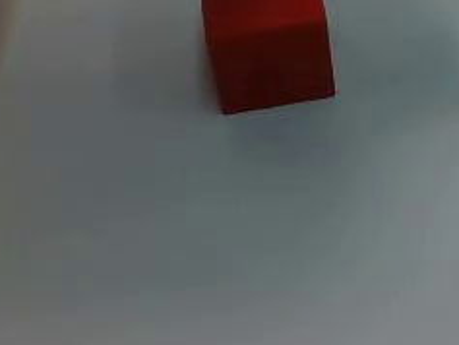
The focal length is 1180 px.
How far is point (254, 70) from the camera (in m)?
0.479
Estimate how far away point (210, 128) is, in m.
0.496
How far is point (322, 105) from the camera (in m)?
0.501
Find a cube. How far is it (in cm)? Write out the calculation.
Position in the image: (268, 31)
Edges: (206, 35), (325, 16)
Apparent size = √((325 − 206)² + (35 − 16)²) = 121 px
Real size ≈ 4.7 cm
Distance = focal length × real size / apparent size = 1180 × 4.7 / 121 = 45.8 cm
